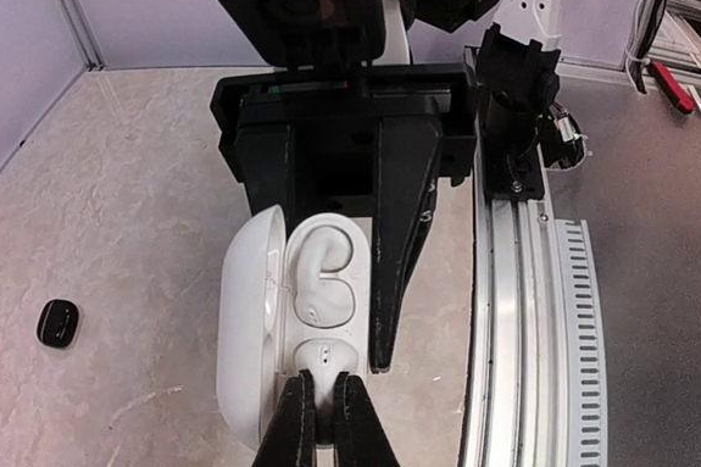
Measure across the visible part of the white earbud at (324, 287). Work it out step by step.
Real size ~ 2.6 cm
Edge pixels: (324, 227), (324, 328)
Size in pixels = 328 - 227 = 101 px
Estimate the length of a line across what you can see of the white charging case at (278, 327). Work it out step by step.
Real size ~ 3.7 cm
Edge pixels: (219, 326), (369, 331)
Size in pixels = sqrt((369 - 219)**2 + (331 - 326)**2) = 150 px
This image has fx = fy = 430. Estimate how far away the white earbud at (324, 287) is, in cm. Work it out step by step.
Distance from the camera = focal length * real size / size in pixels = 430 * 2.6 / 101 = 11.1 cm
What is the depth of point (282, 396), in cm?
8.2
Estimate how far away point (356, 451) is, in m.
0.063
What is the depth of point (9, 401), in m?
0.328
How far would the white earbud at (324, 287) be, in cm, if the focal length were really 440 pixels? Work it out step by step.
Distance from the camera = focal length * real size / size in pixels = 440 * 2.6 / 101 = 11.3 cm
